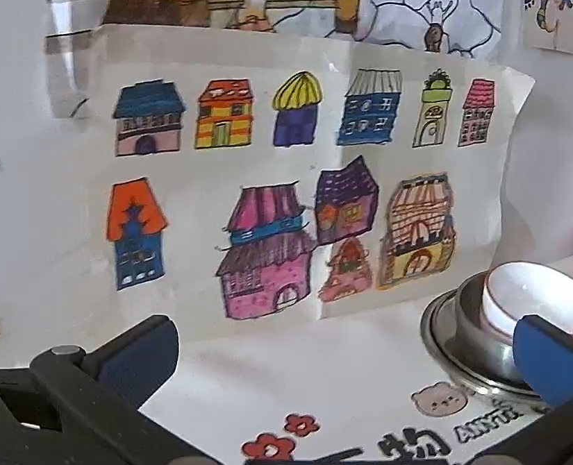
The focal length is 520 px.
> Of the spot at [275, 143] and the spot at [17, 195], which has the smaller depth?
The spot at [17, 195]
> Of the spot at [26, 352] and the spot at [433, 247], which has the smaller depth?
The spot at [26, 352]
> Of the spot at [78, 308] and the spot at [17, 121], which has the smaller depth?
The spot at [17, 121]
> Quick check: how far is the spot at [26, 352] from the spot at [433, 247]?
35.6 cm
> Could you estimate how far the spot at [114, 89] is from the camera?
31.4 cm
